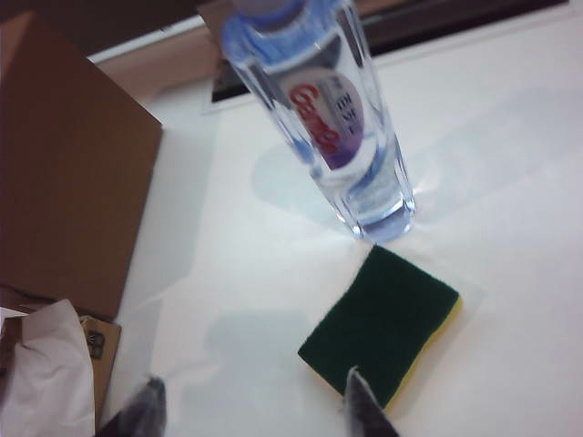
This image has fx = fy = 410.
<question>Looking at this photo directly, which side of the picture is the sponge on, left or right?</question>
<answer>right</answer>
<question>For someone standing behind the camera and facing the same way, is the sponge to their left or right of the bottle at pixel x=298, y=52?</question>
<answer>right</answer>
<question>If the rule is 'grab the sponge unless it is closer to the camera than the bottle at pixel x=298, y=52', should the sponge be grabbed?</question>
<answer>yes</answer>
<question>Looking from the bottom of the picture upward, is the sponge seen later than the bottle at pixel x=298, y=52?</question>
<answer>no</answer>
